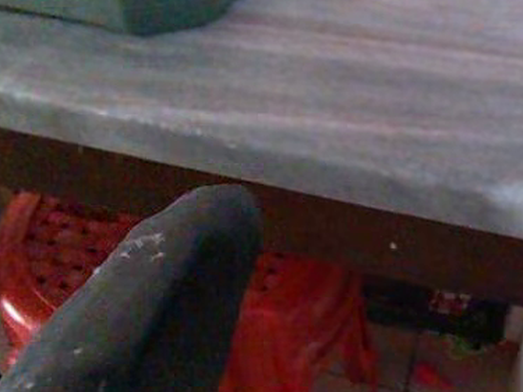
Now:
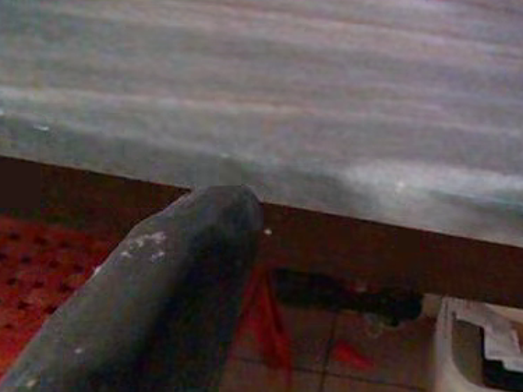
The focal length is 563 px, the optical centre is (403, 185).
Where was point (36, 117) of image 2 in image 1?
[226, 137]
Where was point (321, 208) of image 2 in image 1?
[466, 223]
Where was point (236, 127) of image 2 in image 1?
[394, 148]
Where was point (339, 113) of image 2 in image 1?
[483, 137]
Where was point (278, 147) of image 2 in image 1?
[432, 166]
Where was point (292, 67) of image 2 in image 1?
[435, 94]
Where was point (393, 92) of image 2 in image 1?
out of view
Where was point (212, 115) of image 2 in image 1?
[372, 136]
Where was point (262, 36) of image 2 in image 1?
[406, 66]
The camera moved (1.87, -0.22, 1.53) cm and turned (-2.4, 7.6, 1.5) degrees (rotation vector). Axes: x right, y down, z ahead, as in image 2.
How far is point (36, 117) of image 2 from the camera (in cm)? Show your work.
In image 1: (226, 137)
Lens distortion: small
Without the rotation = (226, 137) rotated by (2.4, -7.6, -1.5) degrees = (137, 116)
Disparity in x = 137 − 36 = 101 px
Pixels from centre = 137 − 403 = -266 px
Depth = (focal length × move right − pixels from centre × move ahead) ÷ disparity = (563 × 1.87 − (-266) × 1.53) ÷ 101 = (1052.81 − (-406.98)) ÷ 101 = 1459.79 ÷ 101 = 14.5 cm
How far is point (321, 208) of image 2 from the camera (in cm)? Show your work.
In image 1: (466, 223)
Lens distortion: small
Without the rotation = (466, 223) rotated by (2.4, -7.6, -1.5) degrees = (392, 198)
Disparity in x = 392 − 321 = 71 px
Pixels from centre = 392 − 403 = -11 px
Depth = (focal length × move right − pixels from centre × move ahead) ÷ disparity = (563 × 1.87 − (-11) × 1.53) ÷ 71 = (1052.81 − (-16.83)) ÷ 71 = 1069.64 ÷ 71 = 15.1 cm
